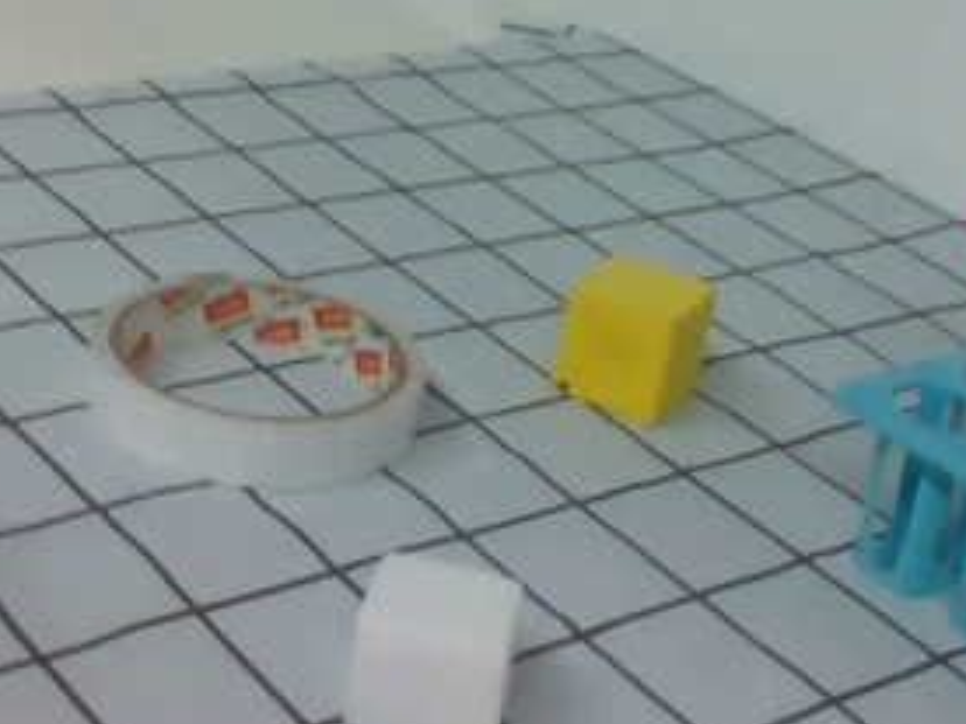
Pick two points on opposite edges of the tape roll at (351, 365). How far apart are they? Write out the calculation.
Real size ≈ 8.8 cm
Edges: (93, 366), (420, 398)
Apparent size = √((420 − 93)² + (398 − 366)²) = 329 px
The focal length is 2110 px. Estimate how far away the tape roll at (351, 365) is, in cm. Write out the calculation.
Depth = focal length × real size / apparent size = 2110 × 8.8 / 329 = 56.4 cm
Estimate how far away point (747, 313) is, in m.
0.709
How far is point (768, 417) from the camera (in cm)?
64.1
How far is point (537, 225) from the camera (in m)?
0.743
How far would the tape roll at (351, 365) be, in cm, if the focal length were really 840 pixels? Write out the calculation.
Depth = focal length × real size / apparent size = 840 × 8.8 / 329 = 22.5 cm
